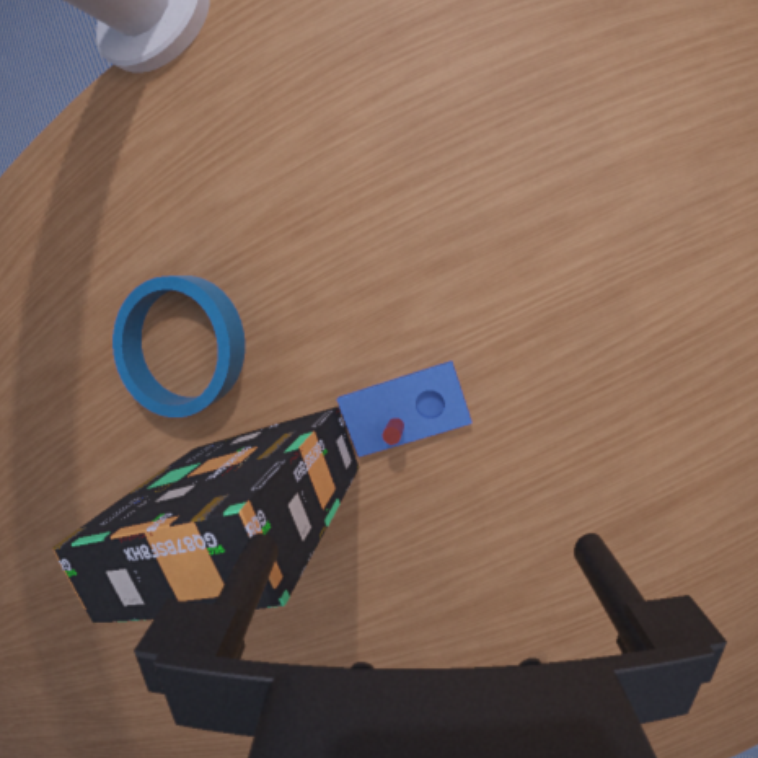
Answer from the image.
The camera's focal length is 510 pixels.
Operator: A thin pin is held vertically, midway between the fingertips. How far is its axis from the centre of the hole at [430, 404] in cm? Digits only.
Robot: 1.6
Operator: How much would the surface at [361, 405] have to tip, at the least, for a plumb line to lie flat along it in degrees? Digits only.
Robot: 90
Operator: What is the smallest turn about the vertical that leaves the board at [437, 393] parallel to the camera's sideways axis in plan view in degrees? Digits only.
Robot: 20
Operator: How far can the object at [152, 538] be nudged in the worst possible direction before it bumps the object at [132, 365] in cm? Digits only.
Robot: 2.5
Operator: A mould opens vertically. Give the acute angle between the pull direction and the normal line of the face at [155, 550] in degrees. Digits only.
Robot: 0
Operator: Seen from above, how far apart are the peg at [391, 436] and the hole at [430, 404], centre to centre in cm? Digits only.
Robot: 2.5
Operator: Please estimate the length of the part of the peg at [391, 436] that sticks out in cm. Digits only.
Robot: 2.0
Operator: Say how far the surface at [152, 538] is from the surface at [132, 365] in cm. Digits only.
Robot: 17.8
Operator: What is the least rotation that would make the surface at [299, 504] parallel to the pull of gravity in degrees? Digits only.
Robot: 0
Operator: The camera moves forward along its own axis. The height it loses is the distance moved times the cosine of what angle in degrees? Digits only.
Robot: 15
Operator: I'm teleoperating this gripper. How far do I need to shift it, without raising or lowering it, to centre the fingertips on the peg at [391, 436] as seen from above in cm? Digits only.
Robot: 3.0
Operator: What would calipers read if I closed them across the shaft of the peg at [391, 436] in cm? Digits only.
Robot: 1.1
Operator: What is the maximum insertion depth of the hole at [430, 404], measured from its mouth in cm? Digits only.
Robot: 0.7
